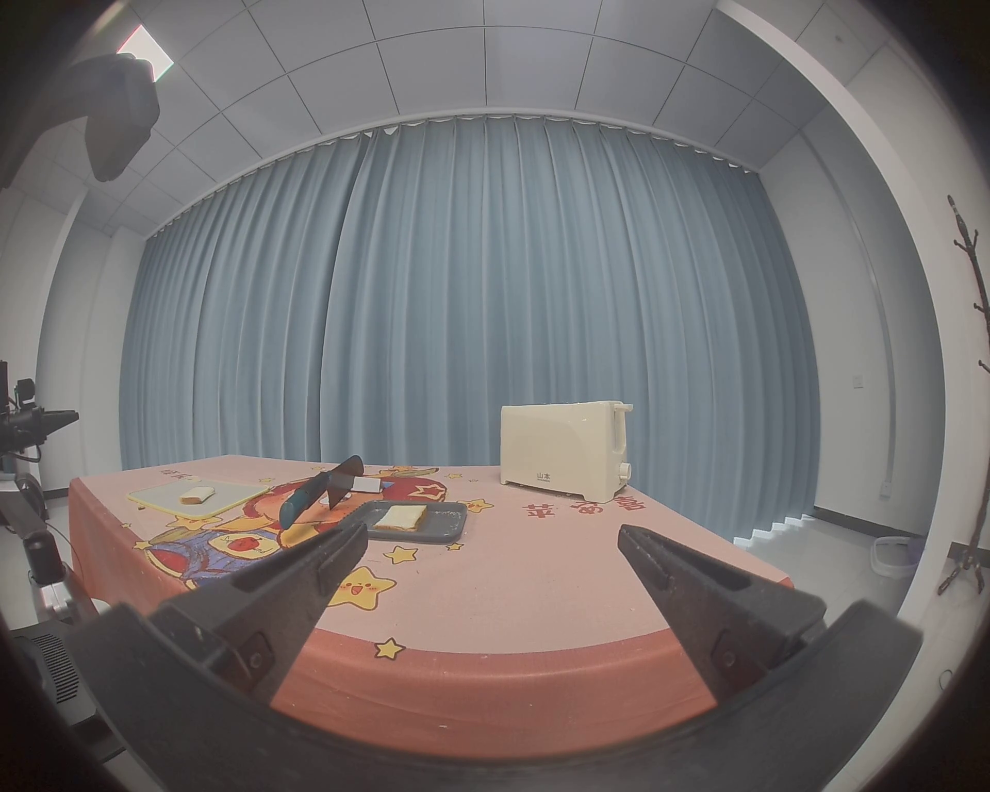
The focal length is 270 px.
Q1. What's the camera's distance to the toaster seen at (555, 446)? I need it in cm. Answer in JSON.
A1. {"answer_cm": 44.7}

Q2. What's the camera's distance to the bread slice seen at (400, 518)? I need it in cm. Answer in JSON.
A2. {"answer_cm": 32.5}

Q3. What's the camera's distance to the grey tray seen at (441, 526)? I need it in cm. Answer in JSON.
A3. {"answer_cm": 32.2}

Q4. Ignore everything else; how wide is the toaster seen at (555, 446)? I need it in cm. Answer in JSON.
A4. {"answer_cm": 15.0}

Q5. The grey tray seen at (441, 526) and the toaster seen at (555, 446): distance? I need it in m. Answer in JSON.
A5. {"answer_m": 0.228}

